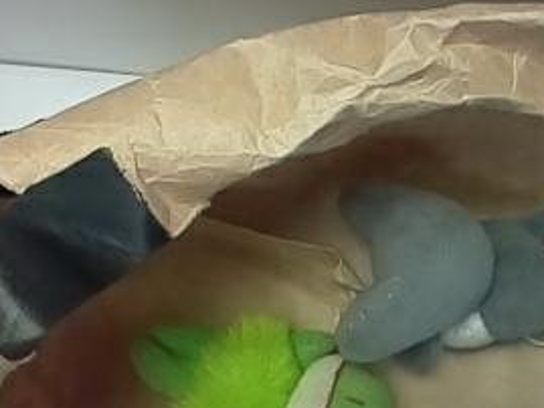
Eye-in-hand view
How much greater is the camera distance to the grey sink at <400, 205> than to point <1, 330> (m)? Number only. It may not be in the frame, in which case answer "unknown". unknown
Point to a green plush toy. It may not be in the frame, in which case answer "unknown". <290, 400>
Need depth of point <427, 316> from the camera. [m] Number only. 0.161
Is a grey plush toy in the frame? True or false? True
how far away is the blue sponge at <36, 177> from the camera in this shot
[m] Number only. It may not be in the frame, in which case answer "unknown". unknown
